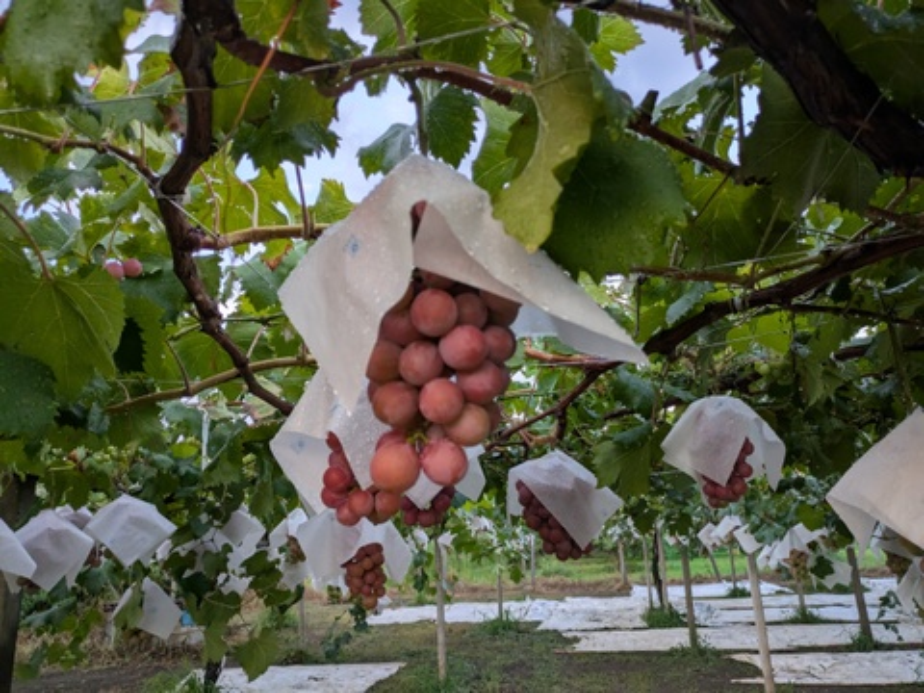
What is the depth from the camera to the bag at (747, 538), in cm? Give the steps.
Edges: (737, 529), (756, 552)
Physical size across the line of sight ≈ 18.9 cm
Size in the image = √((756 - 737)² + (552 - 529)²) = 30 px
Focal length ≈ 670 px
Depth = focal length · physical size / size in the image = 670 · 18.9 / 30 = 422.1 cm
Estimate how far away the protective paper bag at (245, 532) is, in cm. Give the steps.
Edges: (229, 519), (258, 544)
Physical size across the line of sight ≈ 14.9 cm
Size in the image = √((258 - 229)² + (544 - 519)²) = 38 px
Depth = focal length · physical size / size in the image = 670 · 14.9 / 38 = 262.7 cm
